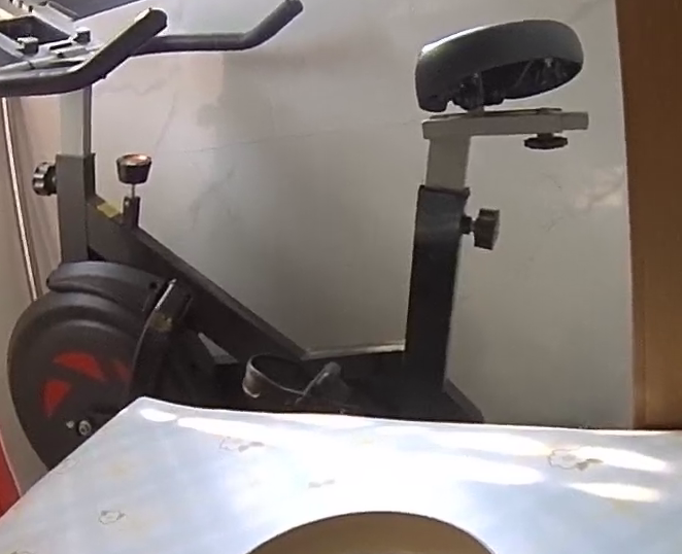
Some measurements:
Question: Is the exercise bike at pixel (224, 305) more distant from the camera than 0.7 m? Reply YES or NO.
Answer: YES

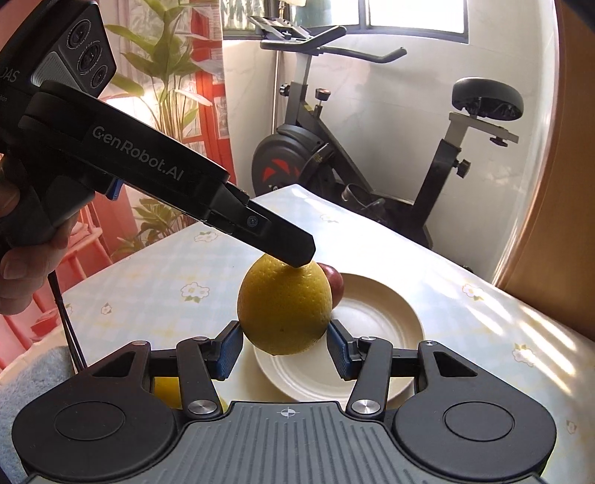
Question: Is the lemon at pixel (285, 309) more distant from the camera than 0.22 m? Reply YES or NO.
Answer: NO

